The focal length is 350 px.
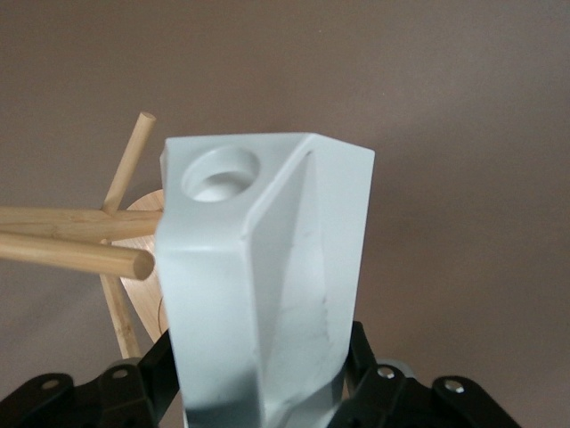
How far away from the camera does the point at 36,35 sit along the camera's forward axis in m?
0.37

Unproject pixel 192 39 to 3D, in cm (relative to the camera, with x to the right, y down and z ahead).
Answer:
(-10.6, -19.8, 38.2)

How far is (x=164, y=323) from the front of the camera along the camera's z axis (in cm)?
37.1

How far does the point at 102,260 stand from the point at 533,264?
457 millimetres

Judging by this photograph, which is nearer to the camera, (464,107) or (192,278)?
(192,278)

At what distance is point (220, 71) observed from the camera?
38.4cm

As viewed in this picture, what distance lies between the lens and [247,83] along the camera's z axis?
385mm

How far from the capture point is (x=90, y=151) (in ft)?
1.24

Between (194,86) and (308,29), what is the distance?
0.472ft

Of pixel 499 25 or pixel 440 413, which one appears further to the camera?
pixel 499 25

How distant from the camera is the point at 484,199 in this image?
39.9 cm

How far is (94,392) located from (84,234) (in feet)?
0.39

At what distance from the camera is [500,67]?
399mm

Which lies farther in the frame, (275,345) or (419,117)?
(419,117)

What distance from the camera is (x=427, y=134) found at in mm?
396

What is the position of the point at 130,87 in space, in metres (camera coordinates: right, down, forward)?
(-0.174, -0.144, 0.379)

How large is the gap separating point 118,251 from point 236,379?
0.06 meters
